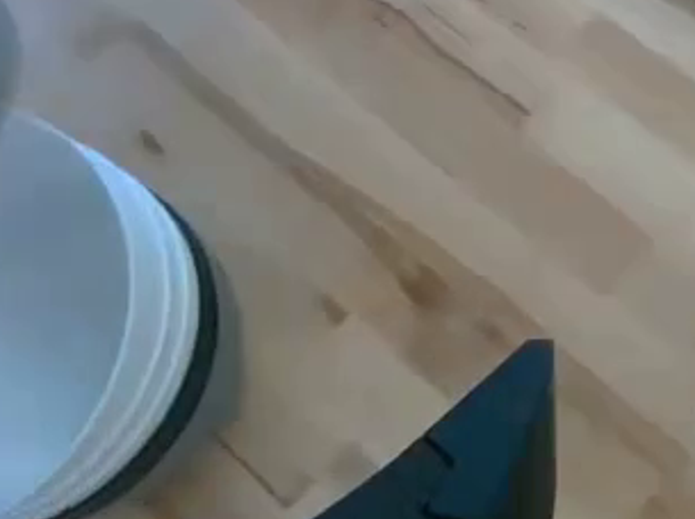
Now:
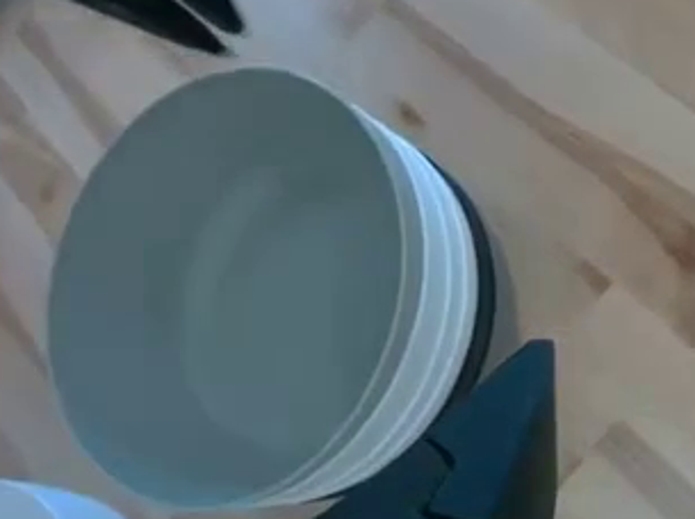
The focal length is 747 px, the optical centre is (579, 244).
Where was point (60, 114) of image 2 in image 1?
out of view
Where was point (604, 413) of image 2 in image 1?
[336, 438]
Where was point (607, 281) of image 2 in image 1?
[344, 313]
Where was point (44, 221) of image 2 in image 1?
out of view
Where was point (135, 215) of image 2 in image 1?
out of view
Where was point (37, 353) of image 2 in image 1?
out of view
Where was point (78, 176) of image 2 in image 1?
out of view
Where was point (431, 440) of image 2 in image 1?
on the gripper
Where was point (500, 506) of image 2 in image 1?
on the gripper
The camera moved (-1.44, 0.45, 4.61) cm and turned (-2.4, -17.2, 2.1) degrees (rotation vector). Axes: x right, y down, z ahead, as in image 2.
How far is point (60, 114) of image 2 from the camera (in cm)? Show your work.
Match in image 1: out of view, so can't triangulate
Depth: about 50.5 cm
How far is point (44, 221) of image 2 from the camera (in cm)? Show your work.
Match in image 1: out of view, so can't triangulate
Depth: about 48.3 cm
